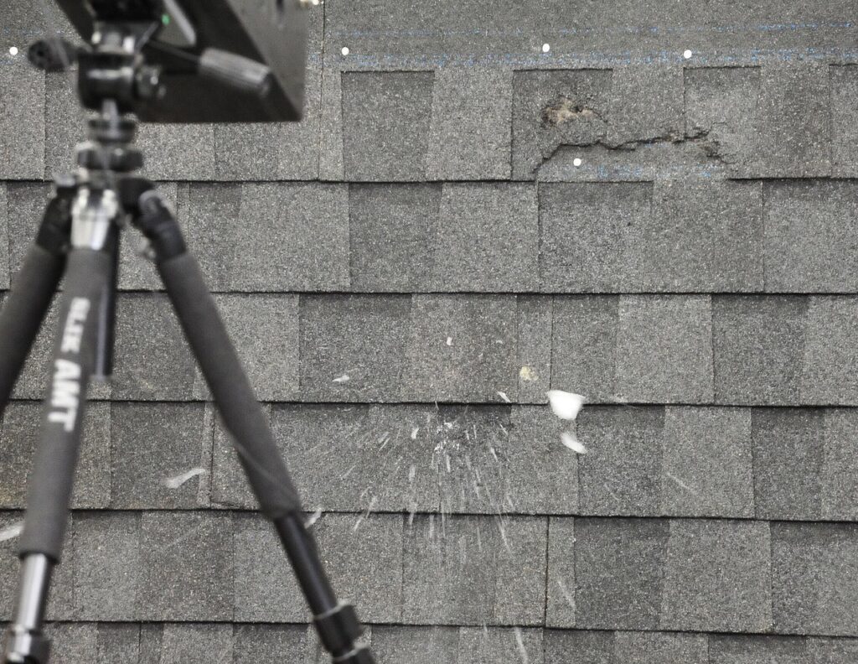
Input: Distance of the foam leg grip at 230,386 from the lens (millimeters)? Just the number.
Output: 1425
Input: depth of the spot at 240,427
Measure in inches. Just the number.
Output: 55.9
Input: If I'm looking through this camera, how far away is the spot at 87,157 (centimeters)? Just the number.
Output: 138.9
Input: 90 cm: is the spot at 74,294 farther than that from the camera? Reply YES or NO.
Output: YES.
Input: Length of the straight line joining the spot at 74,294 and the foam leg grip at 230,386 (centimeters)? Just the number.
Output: 17.9
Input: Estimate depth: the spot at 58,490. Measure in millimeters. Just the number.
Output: 1305
